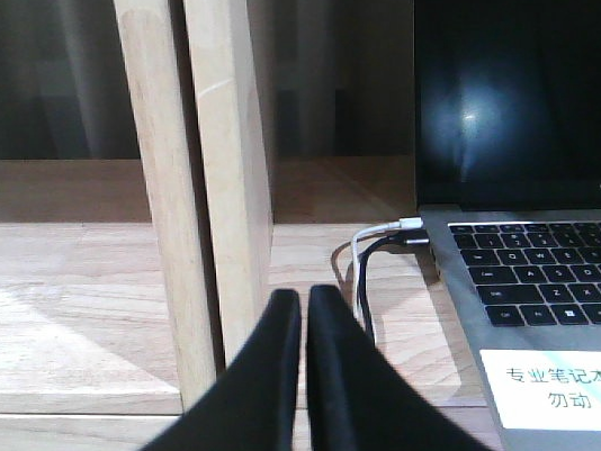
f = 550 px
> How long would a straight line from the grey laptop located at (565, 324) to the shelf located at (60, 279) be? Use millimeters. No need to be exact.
328
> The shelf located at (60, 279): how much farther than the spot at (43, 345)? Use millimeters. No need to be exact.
55
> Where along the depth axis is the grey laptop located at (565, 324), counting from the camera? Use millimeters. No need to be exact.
328
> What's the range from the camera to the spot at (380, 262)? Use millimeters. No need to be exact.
405
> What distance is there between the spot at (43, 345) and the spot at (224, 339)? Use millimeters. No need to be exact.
123
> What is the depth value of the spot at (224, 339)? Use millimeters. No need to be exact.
294
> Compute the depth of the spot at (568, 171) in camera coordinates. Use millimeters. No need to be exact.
440
